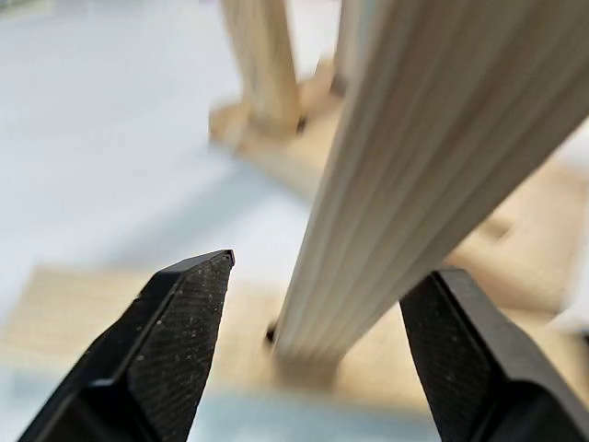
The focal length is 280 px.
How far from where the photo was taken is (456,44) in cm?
3.7

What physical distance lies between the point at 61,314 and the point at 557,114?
0.526 ft

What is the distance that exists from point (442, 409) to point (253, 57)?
18.6 cm

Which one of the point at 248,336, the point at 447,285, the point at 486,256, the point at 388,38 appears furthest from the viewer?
the point at 486,256

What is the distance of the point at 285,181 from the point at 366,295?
6.62 inches

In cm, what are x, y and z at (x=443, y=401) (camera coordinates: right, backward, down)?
(3.2, -6.4, 3.7)

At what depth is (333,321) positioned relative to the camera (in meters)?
0.078

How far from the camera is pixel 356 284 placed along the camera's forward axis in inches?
2.54

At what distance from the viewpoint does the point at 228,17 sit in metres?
0.151

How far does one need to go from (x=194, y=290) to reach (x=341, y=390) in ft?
0.224

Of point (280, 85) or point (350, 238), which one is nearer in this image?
point (350, 238)

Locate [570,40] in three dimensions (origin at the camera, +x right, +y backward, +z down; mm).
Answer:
(36, -36, -27)

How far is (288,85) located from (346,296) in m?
0.161

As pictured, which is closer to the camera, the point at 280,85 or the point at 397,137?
the point at 397,137

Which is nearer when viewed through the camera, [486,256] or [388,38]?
[388,38]

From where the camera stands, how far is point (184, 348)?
6.5cm

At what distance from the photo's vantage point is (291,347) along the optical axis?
0.095 meters

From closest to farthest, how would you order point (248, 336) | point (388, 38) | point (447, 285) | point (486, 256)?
point (388, 38)
point (447, 285)
point (248, 336)
point (486, 256)

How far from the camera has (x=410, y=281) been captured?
63mm

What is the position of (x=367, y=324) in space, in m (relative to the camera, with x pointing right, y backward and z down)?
(0.018, -0.077, 0.024)

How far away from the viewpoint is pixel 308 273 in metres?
0.066

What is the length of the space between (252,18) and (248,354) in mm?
165

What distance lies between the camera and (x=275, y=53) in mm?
162
